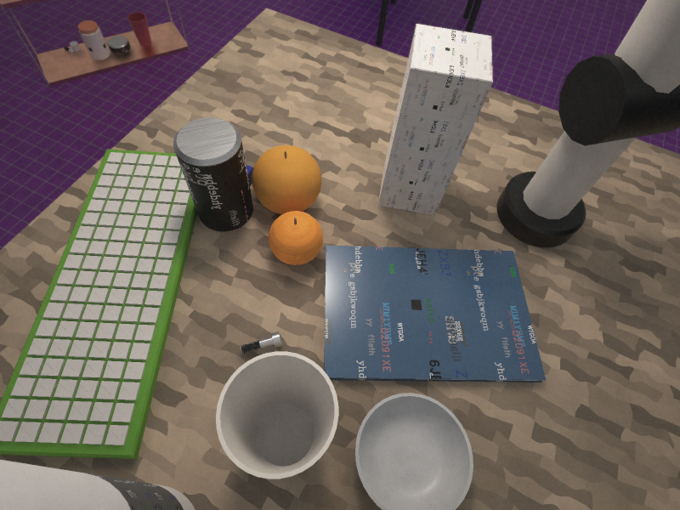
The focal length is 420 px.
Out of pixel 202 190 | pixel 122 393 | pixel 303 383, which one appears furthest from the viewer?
pixel 202 190

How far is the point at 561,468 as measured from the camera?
400mm

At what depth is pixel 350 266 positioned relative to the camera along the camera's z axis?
0.486m

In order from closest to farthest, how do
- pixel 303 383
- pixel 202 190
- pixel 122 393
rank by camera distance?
pixel 303 383 → pixel 122 393 → pixel 202 190

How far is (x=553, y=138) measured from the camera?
2.077ft

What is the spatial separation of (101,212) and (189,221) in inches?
4.04

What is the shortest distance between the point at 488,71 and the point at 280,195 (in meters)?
0.242

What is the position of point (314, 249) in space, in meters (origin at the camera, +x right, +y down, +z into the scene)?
(-0.028, -0.006, 0.462)

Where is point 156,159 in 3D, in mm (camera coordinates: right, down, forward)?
(-233, -121, 539)

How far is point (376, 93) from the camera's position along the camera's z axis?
2.159 feet

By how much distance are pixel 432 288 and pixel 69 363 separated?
374 millimetres

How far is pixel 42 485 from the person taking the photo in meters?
0.168

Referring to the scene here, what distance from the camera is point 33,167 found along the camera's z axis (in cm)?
149.4

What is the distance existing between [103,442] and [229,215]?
0.249m

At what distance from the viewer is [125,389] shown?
1.293 feet

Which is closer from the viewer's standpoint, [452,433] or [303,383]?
[303,383]

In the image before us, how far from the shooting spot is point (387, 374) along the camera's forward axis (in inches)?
16.73

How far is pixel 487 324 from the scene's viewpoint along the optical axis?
0.460 metres

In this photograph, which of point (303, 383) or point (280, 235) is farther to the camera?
point (280, 235)

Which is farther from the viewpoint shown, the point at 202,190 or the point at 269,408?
the point at 202,190

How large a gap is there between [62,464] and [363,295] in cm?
31.9

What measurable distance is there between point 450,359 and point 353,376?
10.3 cm

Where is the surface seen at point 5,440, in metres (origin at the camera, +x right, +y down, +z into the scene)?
(-0.289, 0.160, 0.366)
